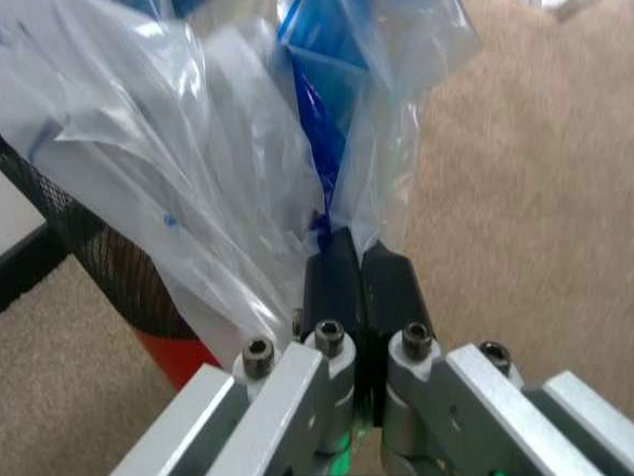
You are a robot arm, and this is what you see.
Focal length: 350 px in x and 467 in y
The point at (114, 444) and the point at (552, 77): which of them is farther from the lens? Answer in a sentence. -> When the point at (114, 444) and the point at (552, 77) are compared by camera distance, the farther is the point at (552, 77).
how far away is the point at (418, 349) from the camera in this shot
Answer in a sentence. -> The point at (418, 349) sits 8.7 cm from the camera.
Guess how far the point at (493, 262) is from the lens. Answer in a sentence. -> The z-distance from the camera to the point at (493, 262) is 45.3 cm.
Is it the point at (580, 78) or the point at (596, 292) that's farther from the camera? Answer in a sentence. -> Of the point at (580, 78) and the point at (596, 292), the more distant from the viewpoint is the point at (580, 78).
